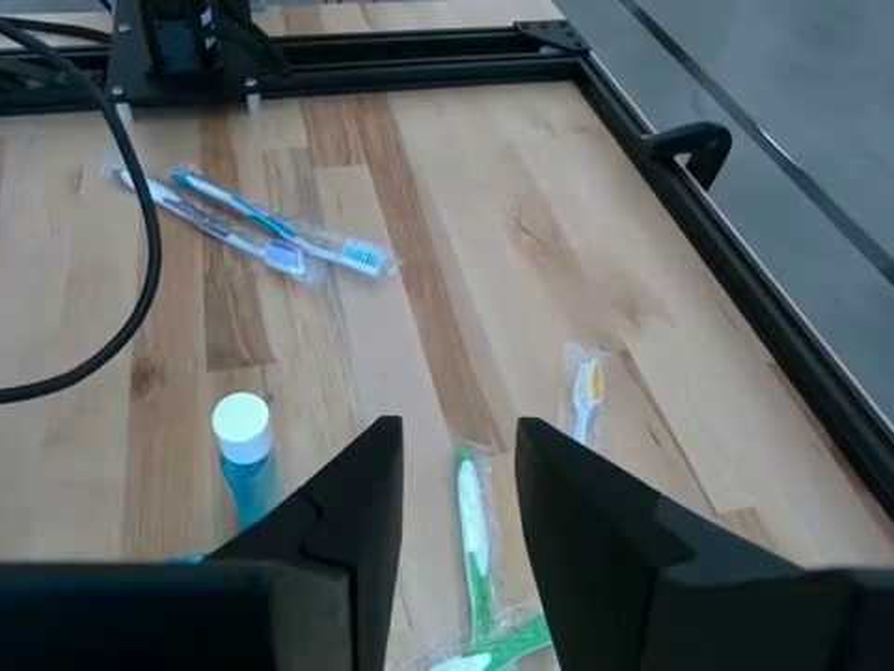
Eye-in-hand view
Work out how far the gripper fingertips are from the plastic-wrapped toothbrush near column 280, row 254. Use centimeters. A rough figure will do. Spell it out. Thirty-two centimetres.
